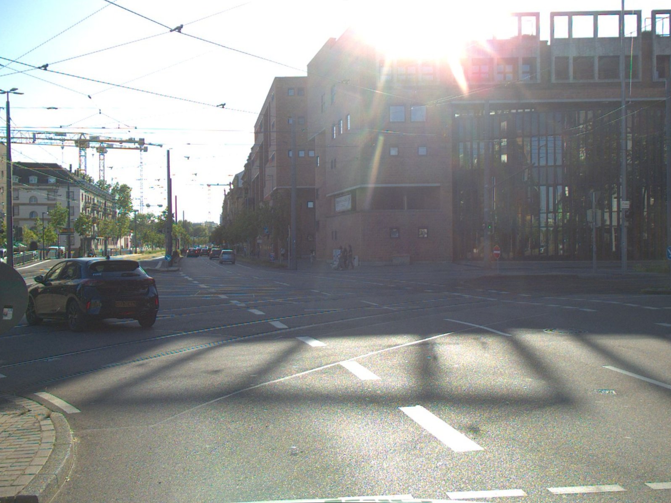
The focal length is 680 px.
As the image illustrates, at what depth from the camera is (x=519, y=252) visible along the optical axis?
5498 cm

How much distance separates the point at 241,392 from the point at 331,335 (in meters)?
5.02

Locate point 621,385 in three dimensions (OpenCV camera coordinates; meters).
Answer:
(3.22, 1.44, 7.58)

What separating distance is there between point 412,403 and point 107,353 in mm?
6026

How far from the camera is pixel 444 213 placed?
57.0 metres

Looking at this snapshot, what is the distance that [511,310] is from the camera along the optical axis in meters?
16.1

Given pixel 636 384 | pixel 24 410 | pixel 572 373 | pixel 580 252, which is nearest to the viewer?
pixel 24 410

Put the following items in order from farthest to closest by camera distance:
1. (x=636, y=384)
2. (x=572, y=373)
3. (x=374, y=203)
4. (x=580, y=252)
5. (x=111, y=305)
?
(x=374, y=203) > (x=580, y=252) > (x=111, y=305) > (x=572, y=373) > (x=636, y=384)

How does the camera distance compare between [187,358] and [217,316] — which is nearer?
[187,358]

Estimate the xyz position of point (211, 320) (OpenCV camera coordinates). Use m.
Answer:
(-2.82, 1.49, 15.39)

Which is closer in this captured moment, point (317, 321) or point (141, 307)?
point (141, 307)

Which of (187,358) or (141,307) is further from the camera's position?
(141,307)

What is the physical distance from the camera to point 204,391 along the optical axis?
24.2ft

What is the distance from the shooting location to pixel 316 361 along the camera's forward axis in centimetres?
935

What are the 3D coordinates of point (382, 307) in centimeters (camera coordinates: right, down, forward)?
(123, 141, 1786)

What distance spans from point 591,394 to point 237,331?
7774mm

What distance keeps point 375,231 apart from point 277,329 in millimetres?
43808

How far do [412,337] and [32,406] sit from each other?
6339 millimetres

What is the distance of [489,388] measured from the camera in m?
7.45

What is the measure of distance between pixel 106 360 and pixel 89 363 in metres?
0.36

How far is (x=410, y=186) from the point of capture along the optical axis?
192 feet

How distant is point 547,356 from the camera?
939cm

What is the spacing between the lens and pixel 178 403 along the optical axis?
6.92 meters
